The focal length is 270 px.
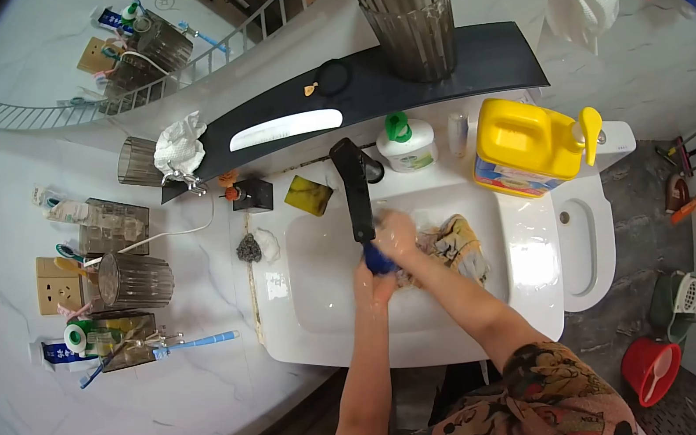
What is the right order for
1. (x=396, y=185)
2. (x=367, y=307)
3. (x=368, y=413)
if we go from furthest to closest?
1. (x=396, y=185)
2. (x=367, y=307)
3. (x=368, y=413)

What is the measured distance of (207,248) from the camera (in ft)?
1.78

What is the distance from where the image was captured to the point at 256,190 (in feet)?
1.99

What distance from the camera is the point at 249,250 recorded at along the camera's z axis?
24.69 inches

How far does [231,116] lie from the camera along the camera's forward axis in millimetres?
353

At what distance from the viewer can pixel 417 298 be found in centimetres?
58.2

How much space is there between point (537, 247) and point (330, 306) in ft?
1.53

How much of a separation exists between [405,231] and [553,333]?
37.0 centimetres

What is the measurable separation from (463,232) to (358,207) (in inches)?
10.00

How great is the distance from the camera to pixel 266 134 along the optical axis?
1.026ft

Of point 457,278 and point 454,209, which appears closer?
point 457,278

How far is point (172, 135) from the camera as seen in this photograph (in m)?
0.29

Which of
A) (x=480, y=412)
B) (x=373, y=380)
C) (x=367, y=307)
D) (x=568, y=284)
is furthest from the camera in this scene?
(x=568, y=284)

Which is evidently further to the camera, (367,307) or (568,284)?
(568,284)

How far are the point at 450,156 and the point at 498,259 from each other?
226mm

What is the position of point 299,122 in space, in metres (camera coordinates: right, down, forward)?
(-0.056, -0.110, 0.297)

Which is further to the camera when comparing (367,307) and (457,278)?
(367,307)

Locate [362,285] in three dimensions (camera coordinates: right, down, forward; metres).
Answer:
(0.026, 0.123, 0.478)

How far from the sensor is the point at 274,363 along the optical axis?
650mm

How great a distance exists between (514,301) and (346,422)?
370 millimetres

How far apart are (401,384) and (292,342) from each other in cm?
85.9

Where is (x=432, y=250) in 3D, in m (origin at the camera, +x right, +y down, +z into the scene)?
(0.186, 0.071, 0.575)

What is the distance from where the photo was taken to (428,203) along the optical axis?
1.914 ft
